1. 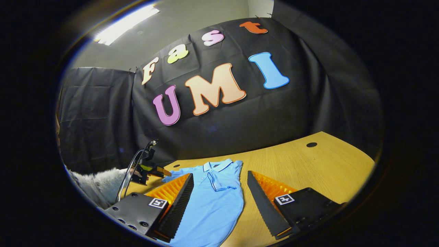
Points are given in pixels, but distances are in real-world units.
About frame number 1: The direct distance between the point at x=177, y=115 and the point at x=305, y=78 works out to 93.3 cm.
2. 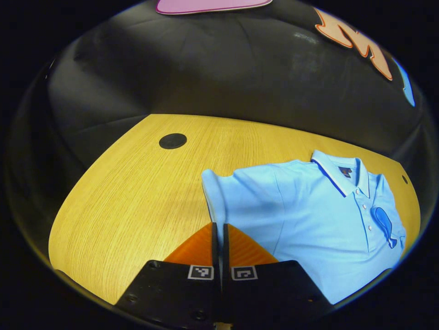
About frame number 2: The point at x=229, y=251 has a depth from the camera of 8.7 cm.
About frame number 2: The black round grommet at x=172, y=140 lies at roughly 23.8 cm from the camera.
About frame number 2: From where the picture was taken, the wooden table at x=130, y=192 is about 15.5 cm away.
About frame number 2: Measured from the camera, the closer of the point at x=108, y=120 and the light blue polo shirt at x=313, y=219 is the light blue polo shirt at x=313, y=219.
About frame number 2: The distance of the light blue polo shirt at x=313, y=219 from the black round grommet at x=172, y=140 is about 24.7 cm.
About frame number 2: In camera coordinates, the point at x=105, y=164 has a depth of 19.2 cm.
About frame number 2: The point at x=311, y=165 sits 19.6 cm from the camera.
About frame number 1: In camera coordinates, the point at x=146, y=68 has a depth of 81.7 cm.
